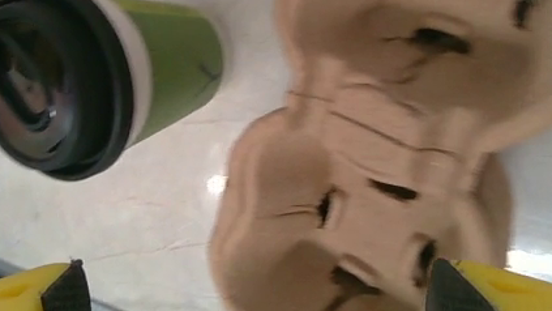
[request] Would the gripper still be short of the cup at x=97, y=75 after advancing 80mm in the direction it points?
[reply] yep
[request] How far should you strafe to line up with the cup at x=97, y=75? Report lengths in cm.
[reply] About 6.2cm to the left, I think.
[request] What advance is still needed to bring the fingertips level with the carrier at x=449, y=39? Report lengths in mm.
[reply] Still 112mm.
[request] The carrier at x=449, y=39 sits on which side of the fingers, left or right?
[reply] Easy: right.
